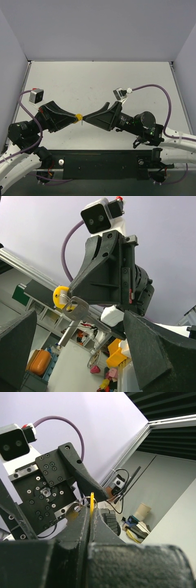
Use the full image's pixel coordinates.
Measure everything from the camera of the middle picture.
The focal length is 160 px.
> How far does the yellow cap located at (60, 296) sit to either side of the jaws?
That's 1.9 cm to the left.
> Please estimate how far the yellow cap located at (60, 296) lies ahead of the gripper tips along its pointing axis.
About 1.6 cm, forward only.
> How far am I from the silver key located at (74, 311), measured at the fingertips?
About 0.8 cm.
